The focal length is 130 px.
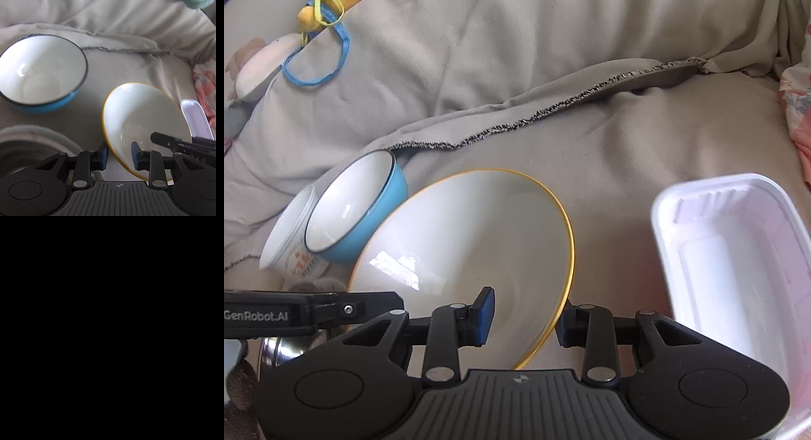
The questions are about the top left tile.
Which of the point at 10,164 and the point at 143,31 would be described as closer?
the point at 10,164

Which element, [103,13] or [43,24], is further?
[103,13]

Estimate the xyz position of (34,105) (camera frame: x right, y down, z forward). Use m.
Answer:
(-0.081, -0.003, 0.132)

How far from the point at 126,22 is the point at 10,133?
16.93 inches

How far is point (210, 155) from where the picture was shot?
0.106m

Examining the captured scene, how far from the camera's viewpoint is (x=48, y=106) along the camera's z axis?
0.143m

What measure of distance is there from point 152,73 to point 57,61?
0.254 m

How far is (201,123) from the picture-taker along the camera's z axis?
0.315 meters

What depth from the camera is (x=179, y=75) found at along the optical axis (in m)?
0.437

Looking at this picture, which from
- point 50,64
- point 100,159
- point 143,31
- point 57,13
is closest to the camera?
point 100,159

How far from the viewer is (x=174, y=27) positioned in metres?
0.409

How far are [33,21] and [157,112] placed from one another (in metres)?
0.374

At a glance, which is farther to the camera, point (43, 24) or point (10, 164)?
point (43, 24)

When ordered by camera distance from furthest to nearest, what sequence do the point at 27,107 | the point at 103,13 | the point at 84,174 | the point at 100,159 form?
the point at 103,13
the point at 27,107
the point at 100,159
the point at 84,174

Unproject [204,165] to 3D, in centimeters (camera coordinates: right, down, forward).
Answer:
(6.2, 3.7, 6.4)

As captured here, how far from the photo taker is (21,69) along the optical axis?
18.3cm

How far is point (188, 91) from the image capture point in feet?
1.324

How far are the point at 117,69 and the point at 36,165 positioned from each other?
0.280 m

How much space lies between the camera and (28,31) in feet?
0.859

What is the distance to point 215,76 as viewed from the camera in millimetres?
451

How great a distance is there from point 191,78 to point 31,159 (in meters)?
0.596

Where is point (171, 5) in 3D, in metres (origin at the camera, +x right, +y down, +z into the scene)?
(0.213, -0.367, 0.327)

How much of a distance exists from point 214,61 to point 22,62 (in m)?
0.701
